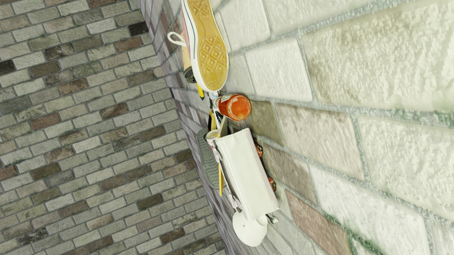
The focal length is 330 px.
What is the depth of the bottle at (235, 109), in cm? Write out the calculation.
Edges: (214, 105), (251, 105)
Actual span across the view ≈ 9.2 cm
Apparent span = 251 - 214 = 37 px
Distance from the camera = focal length × actual span / apparent span = 330 × 9.2 / 37 = 82.1 cm
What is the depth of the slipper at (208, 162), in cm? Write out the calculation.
Edges: (202, 128), (216, 189)
Actual span across the view ≈ 24.2 cm
Apparent span = √((216 - 202)² + (189 - 128)²) = 63 px
Distance from the camera = focal length × actual span / apparent span = 330 × 24.2 / 63 = 126.8 cm
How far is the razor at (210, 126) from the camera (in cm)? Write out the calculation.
Edges: (213, 109), (206, 140)
Actual span across the view ≈ 11.4 cm
Apparent span = √((213 - 206)² + (140 - 109)²) = 32 px
Distance from the camera = focal length × actual span / apparent span = 330 × 11.4 / 32 = 117.6 cm
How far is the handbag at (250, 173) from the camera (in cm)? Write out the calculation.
Edges: (228, 135), (260, 216)
Actual span across the view ≈ 21.1 cm
Apparent span = √((260 - 228)² + (216 - 135)²) = 87 px
Distance from the camera = focal length × actual span / apparent span = 330 × 21.1 / 87 = 80.0 cm
